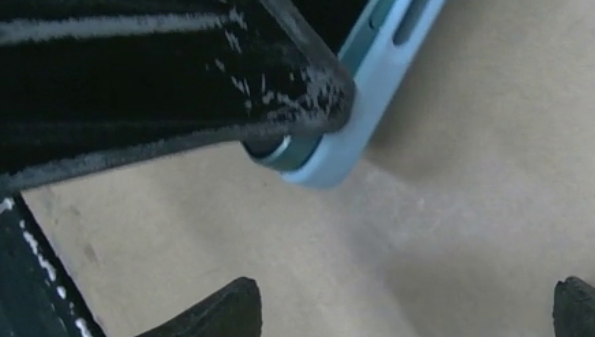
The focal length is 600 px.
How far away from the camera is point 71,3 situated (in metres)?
0.098

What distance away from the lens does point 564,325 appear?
12.8 cm

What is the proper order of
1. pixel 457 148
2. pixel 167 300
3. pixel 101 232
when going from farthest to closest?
pixel 101 232, pixel 167 300, pixel 457 148

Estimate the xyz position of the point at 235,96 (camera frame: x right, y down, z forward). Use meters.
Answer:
(-0.011, -0.013, 0.118)

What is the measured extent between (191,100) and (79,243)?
175 mm

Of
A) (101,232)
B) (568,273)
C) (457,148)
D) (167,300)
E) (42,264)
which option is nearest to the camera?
(568,273)

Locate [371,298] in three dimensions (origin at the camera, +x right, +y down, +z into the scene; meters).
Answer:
(0.022, 0.039, 0.177)

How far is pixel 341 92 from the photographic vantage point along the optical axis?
0.127m

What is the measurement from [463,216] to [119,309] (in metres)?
0.156

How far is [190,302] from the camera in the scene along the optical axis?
8.92 inches

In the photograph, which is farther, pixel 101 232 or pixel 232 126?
pixel 101 232

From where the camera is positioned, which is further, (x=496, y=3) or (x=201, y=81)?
(x=496, y=3)

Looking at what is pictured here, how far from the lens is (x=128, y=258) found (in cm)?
24.8

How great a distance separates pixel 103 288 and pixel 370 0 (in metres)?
0.178

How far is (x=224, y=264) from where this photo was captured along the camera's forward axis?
0.708 ft

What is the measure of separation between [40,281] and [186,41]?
208 mm

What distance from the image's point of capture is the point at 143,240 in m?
0.242

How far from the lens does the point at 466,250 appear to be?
15.8cm

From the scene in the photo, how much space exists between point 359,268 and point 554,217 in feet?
0.205

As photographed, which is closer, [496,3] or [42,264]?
[496,3]

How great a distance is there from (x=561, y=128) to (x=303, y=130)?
6.6 centimetres

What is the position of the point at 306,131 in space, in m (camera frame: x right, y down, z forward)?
(0.002, -0.008, 0.129)

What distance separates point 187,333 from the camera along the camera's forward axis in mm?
107
